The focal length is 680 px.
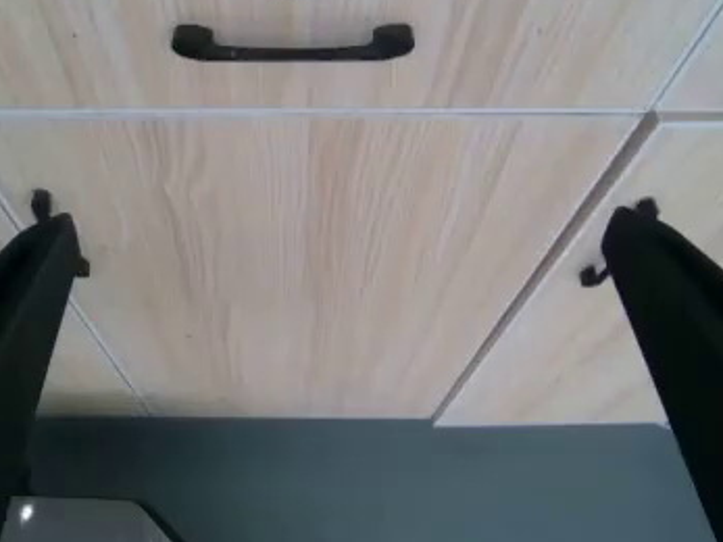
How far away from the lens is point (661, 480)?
1155 mm

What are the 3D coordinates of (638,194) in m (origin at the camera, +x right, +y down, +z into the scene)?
(0.180, -0.050, 0.462)

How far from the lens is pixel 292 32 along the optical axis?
32.1 centimetres

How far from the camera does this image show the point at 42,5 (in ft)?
0.976

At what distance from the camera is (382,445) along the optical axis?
110.3cm

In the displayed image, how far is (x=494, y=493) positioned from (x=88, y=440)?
64.5cm

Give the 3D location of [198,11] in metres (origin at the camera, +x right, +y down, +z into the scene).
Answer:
(-0.075, -0.120, 0.306)

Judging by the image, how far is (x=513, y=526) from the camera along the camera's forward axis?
1.082m

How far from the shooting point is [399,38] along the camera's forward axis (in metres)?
0.320

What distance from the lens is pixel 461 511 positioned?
42.44 inches

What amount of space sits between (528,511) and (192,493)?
0.524 m

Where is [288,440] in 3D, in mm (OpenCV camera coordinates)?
(-118, 272, 1081)

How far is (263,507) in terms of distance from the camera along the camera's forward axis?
3.383 feet

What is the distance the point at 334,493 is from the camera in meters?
1.058
